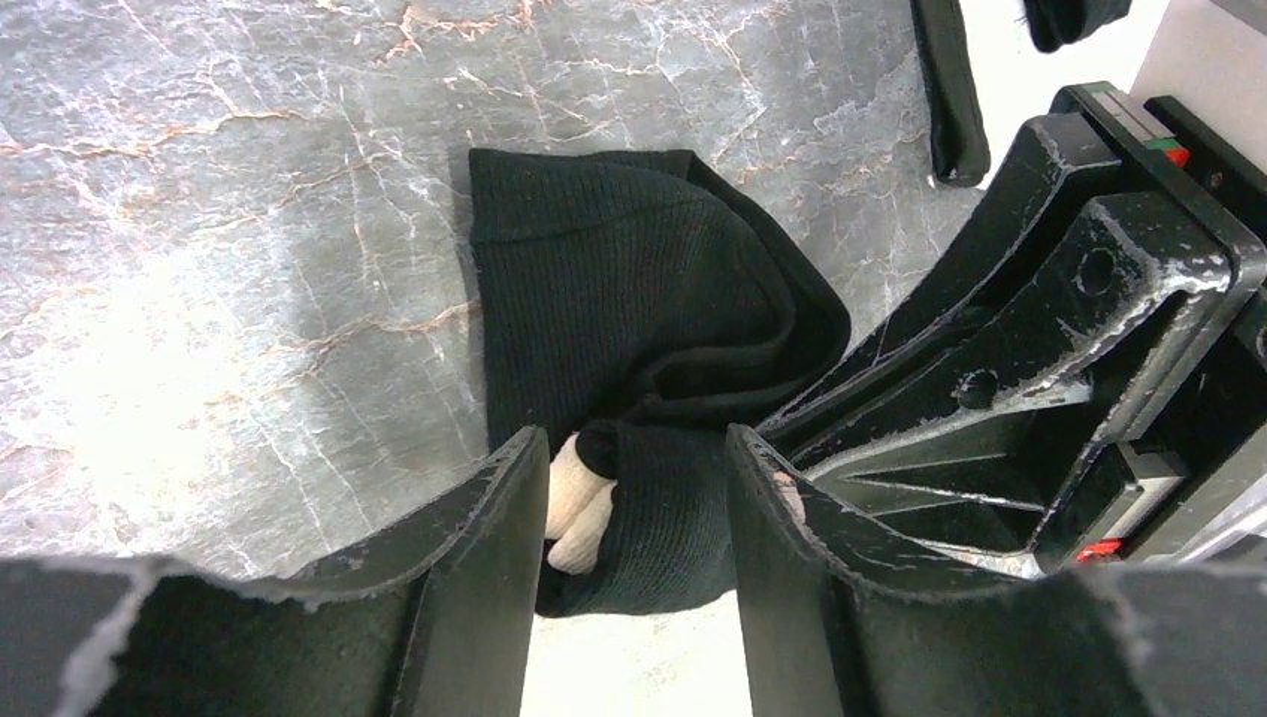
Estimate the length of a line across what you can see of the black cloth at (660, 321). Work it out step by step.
True size ≈ 12.6 cm
Edge pixels: (655, 152), (671, 609)
Apparent size = √((671 - 655)² + (609 - 152)²) = 457 px
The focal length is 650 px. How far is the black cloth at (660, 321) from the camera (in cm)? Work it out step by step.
Depth = focal length × true size / apparent size = 650 × 12.6 / 457 = 17.9 cm
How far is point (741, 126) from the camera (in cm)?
20.0
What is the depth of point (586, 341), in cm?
17.0
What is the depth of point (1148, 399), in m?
0.123
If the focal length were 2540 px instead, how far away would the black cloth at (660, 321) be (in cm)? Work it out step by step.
Depth = focal length × true size / apparent size = 2540 × 12.6 / 457 = 70.0 cm
